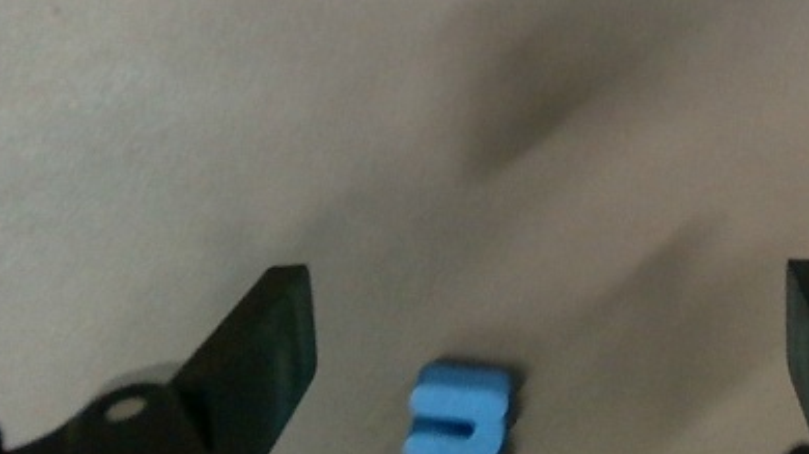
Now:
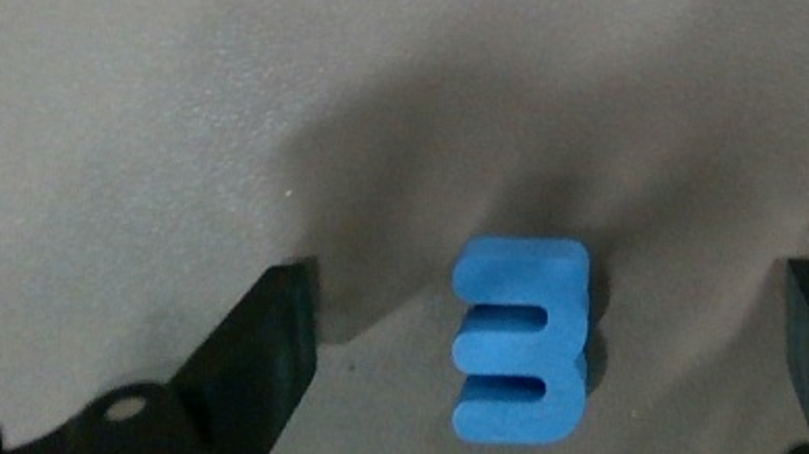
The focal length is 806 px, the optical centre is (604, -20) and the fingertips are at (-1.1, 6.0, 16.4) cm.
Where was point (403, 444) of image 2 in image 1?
out of view
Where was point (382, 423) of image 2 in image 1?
out of view
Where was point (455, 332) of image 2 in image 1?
[406, 434]
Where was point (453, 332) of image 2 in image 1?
[405, 432]
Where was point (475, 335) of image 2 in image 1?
[420, 437]
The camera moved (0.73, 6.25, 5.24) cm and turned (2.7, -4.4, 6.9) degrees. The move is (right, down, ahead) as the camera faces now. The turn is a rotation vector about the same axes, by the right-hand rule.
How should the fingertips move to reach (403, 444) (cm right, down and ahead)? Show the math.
Same point in image 1: out of view, so can't triangulate
Depth ≈ 15.2 cm
Right of the camera = (x - centre x) × depth / focal length = (403 - 604) × 15.2 / 806 = -3.8 cm
Down from the camera = (y - centre y) × depth / focal length = (444 - (-20)) × 15.2 / 806 = 8.8 cm
From the fingertips = (right, down, depth) - fingertips = (-3.8, 8.8, 15.2) - (-1.1, 6.0, 16.4) = (-2.7, 2.8, -1.2) cm
Would closing now pinch that exact spot? no
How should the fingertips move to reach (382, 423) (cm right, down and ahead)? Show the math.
Same point in image 1: out of view, so can't triangulate
Depth ≈ 15.2 cm
Right of the camera = (x - centre x) × depth / focal length = (382 - 604) × 15.2 / 806 = -4.2 cm
Down from the camera = (y - centre y) × depth / focal length = (423 - (-20)) × 15.2 / 806 = 8.4 cm
From the fingertips = (right, down, depth) - fingertips = (-4.2, 8.4, 15.2) - (-1.1, 6.0, 16.4) = (-3.1, 2.4, -1.2) cm
Would closing now pinch that exact spot? no
